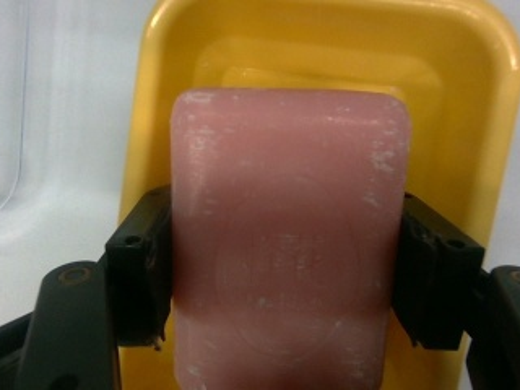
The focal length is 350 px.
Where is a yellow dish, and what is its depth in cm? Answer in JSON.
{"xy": [428, 52], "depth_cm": 9.3}
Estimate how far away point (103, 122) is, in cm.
12.8
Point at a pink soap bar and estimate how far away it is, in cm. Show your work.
Location: (290, 156)
Endpoints: (174, 238), (395, 238)
Apparent span = 395 - 174 = 221 px
Real span: about 4.4 cm
Depth = focal length * real span / apparent span = 350 * 4.4 / 221 = 7.0 cm
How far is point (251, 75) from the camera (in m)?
0.112
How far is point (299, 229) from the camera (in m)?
0.067
